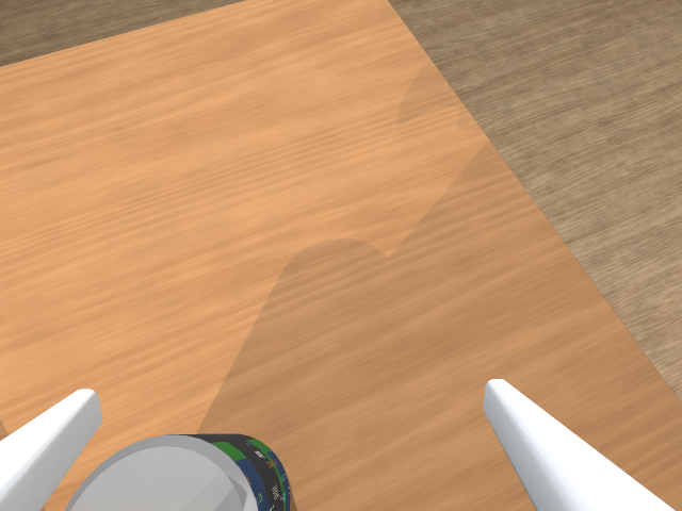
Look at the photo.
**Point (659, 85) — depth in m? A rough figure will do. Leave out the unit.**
1.51

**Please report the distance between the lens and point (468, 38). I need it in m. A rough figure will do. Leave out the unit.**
1.60

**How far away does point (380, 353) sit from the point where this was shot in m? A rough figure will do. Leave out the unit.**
0.28

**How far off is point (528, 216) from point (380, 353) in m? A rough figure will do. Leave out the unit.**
0.16

